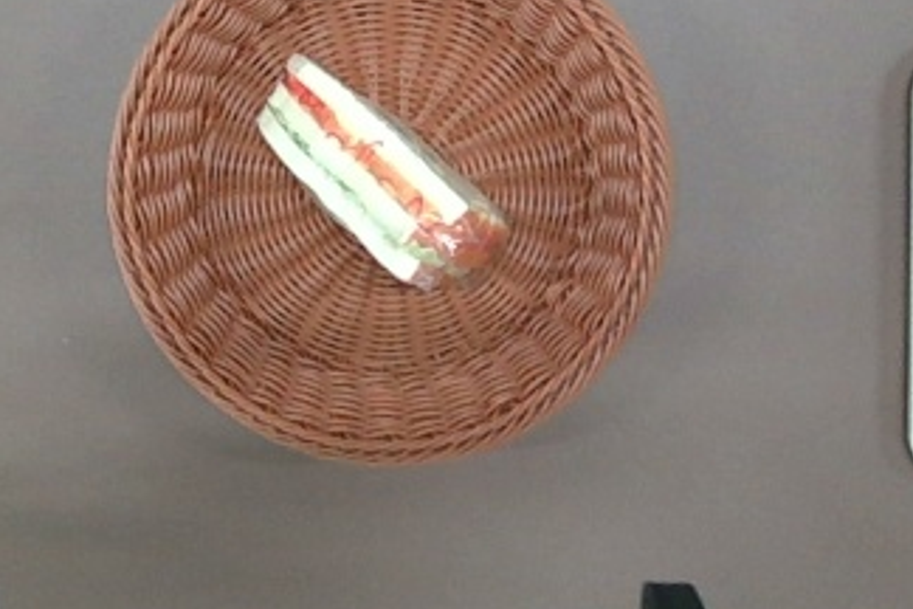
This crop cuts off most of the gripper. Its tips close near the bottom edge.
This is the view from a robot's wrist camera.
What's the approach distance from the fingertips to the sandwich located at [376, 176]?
about 14.4 in
